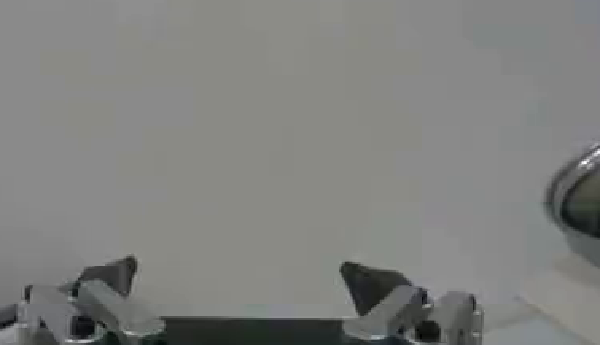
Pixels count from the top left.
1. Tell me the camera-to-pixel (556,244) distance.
approximately 65.6 cm
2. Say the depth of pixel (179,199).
approximately 67.8 cm
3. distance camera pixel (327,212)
approximately 66.8 cm
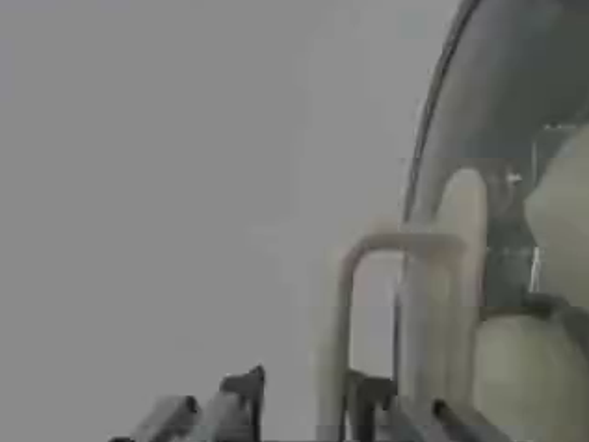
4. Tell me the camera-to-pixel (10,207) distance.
approximately 47.4 cm
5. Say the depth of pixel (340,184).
approximately 49.6 cm
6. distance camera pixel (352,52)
approximately 49.5 cm
